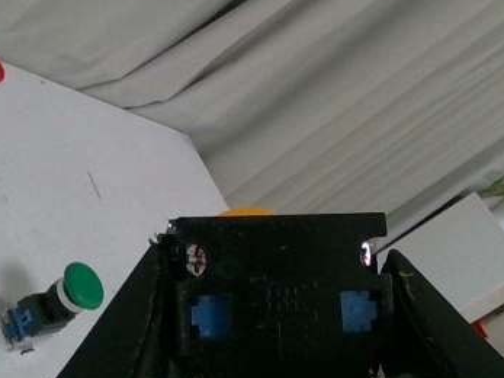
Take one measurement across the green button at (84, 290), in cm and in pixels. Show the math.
Real span ≈ 3.8 cm
Endpoints: (71, 263), (94, 309)
Span in pixels = sqrt((94 - 71)^2 + (309 - 263)^2) = 51 px
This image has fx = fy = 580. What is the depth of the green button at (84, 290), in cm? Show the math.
Distance from the camera = focal length * real span / span in pixels = 580 * 3.8 / 51 = 43.2 cm
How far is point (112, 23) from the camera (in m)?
0.69
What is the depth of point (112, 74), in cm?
77.6
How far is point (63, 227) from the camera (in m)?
0.58
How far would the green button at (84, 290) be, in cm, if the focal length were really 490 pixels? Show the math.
Distance from the camera = focal length * real span / span in pixels = 490 * 3.8 / 51 = 36.5 cm
